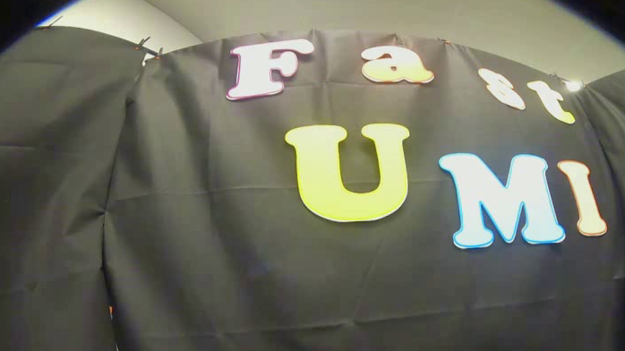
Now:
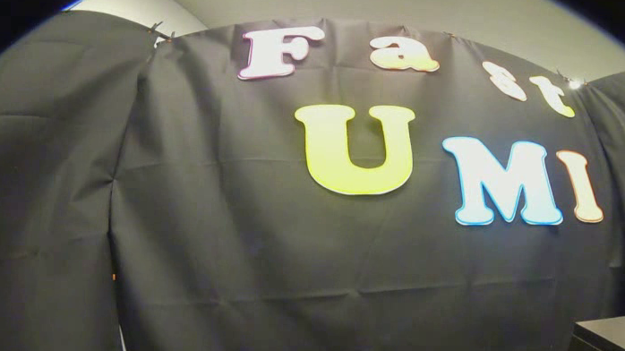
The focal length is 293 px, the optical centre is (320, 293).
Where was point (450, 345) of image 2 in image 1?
out of view
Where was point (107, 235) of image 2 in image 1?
[101, 269]
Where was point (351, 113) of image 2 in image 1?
[343, 133]
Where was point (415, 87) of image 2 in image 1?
[410, 101]
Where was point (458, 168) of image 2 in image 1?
[456, 188]
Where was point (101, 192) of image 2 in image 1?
[93, 224]
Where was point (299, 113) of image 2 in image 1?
[289, 136]
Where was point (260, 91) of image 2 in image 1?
[249, 112]
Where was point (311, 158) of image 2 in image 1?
[303, 185]
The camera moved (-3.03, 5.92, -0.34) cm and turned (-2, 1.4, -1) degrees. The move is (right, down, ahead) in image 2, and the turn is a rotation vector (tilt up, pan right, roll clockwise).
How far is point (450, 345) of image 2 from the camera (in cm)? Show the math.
Same point in image 1: out of view, so can't triangulate
Depth ≈ 75.0 cm
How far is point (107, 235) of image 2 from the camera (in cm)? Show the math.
Same point in image 1: (101, 269)
Lens distortion: too large to triangulate
Depth ≈ 52.7 cm
